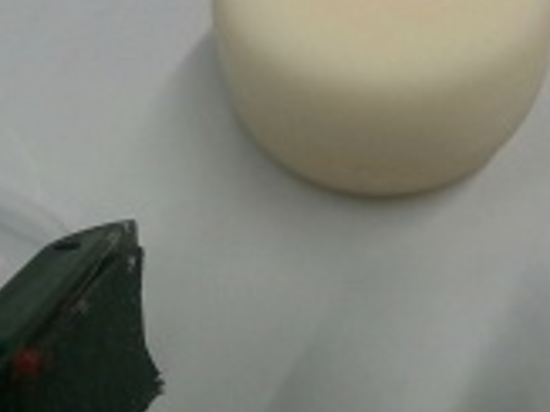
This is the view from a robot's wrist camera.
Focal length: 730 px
the spot at pixel (187, 109) camera distance	16.9 cm
the spot at pixel (420, 325) camera distance	13.8 cm
the spot at pixel (295, 113) camera distance	12.8 cm
the spot at pixel (305, 386) camera distance	13.3 cm
the spot at pixel (96, 386) camera distance	8.2 cm
